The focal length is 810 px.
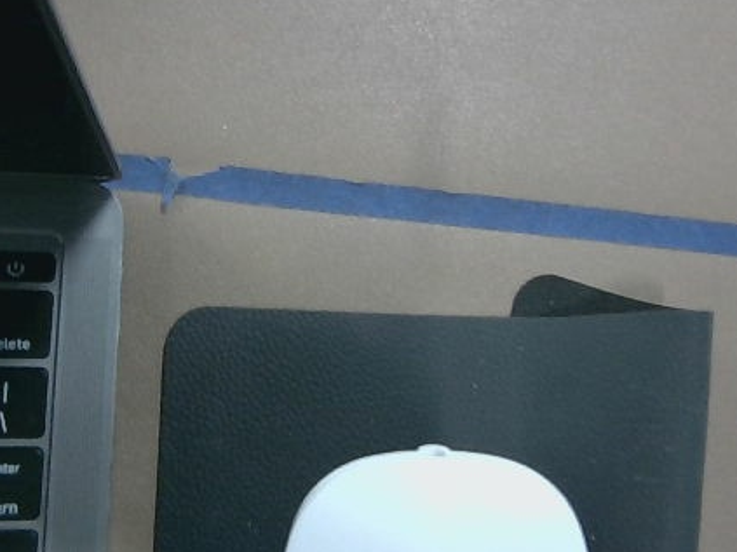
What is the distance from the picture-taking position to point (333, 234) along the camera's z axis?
21.9 cm

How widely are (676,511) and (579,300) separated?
61mm

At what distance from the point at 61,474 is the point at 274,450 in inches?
1.98

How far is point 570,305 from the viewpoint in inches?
8.92

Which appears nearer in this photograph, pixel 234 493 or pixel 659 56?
pixel 234 493

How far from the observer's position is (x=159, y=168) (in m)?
0.213

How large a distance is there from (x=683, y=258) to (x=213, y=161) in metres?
0.138

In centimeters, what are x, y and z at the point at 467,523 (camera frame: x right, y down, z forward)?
(1.6, 4.1, 13.3)

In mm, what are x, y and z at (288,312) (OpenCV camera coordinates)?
(-21, 10, 212)

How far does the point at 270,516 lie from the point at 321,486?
69 mm

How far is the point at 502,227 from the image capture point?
8.98 inches

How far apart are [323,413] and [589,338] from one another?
0.243 feet

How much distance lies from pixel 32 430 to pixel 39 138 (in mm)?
69

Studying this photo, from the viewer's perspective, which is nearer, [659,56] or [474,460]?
[474,460]

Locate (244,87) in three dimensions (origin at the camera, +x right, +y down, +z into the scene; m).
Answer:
(-0.034, -0.051, 0.221)

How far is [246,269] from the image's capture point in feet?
0.697

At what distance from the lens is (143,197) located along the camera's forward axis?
0.692 ft

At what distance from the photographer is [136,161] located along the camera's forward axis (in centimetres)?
21.2

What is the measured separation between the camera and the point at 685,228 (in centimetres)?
23.9

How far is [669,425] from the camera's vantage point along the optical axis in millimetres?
211

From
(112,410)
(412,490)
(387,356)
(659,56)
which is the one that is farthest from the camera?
(659,56)

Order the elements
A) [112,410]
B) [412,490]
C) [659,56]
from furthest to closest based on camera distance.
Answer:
[659,56] > [112,410] > [412,490]

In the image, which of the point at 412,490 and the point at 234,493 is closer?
the point at 412,490
